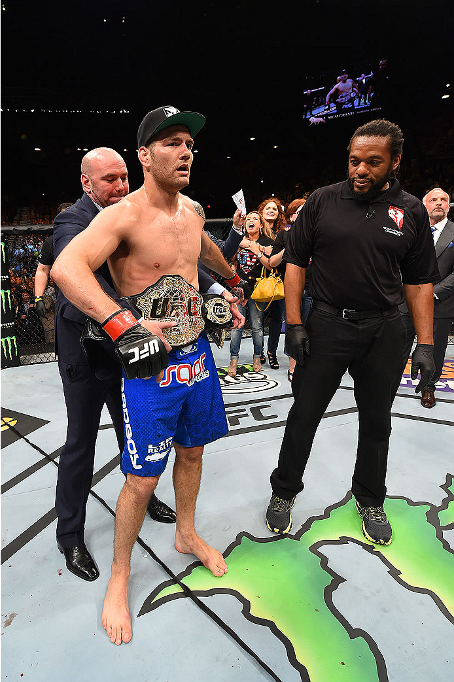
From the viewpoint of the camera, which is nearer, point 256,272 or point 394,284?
point 394,284

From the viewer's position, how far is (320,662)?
123cm

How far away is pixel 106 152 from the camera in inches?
63.4

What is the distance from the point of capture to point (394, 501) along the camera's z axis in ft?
6.63

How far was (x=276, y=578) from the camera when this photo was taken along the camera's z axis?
1.54 meters

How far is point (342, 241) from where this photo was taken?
5.13ft

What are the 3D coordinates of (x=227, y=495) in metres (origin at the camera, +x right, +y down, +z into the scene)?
(0.01, 0.84, 2.08)

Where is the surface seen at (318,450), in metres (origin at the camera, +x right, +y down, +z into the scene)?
(0.60, 0.72, 2.50)

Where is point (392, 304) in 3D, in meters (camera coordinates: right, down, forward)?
(0.70, -0.15, 1.61)

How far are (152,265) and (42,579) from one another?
4.44ft

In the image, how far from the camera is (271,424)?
2.93 metres

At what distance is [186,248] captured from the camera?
1.34 m

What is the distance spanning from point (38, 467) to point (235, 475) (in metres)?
1.22

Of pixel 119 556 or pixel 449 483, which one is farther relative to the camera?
pixel 449 483

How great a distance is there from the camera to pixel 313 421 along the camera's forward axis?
1.73 m

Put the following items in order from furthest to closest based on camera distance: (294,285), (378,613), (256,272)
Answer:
1. (256,272)
2. (294,285)
3. (378,613)

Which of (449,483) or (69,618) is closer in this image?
(69,618)

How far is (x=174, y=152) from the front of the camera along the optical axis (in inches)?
47.3

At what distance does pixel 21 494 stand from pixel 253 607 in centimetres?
141

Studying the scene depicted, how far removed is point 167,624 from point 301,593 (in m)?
0.52

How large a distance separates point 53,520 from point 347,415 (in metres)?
2.15

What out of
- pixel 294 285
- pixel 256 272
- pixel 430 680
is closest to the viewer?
pixel 430 680

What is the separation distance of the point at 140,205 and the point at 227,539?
58.5 inches
